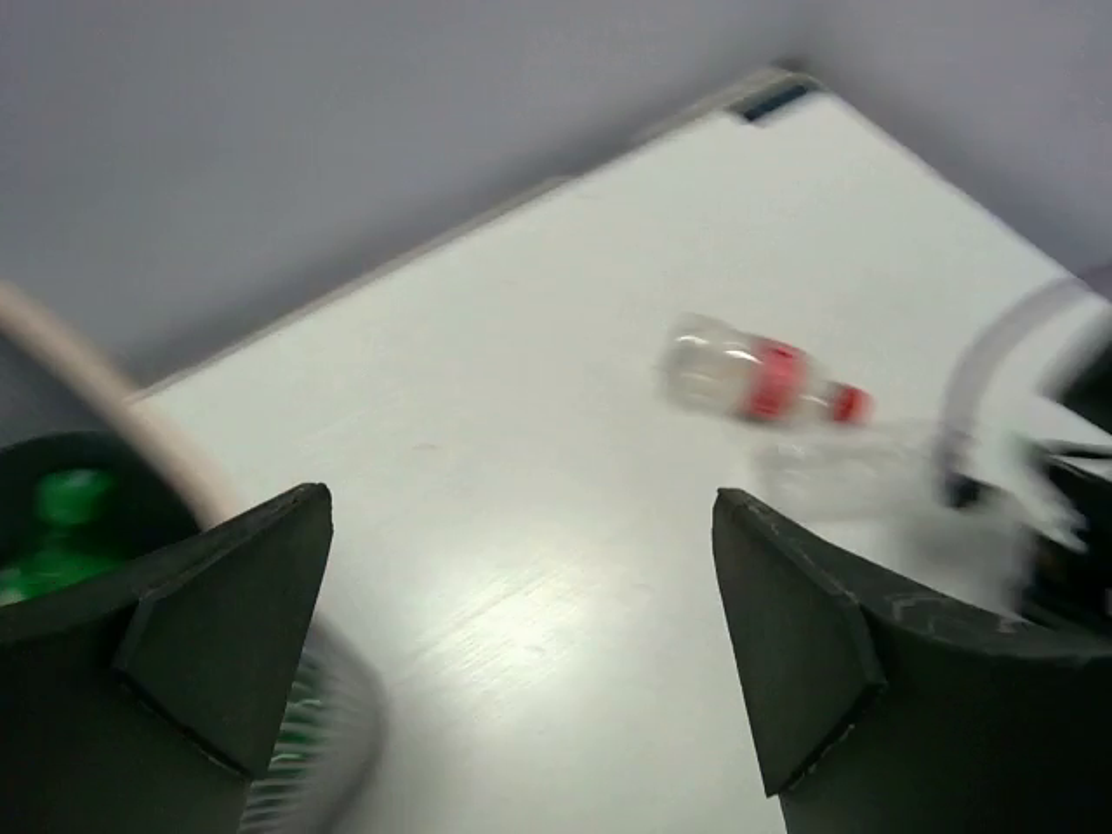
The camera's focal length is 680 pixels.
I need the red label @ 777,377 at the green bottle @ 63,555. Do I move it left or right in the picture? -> left
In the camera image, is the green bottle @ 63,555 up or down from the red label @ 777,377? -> down
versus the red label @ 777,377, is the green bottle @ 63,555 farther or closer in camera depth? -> closer
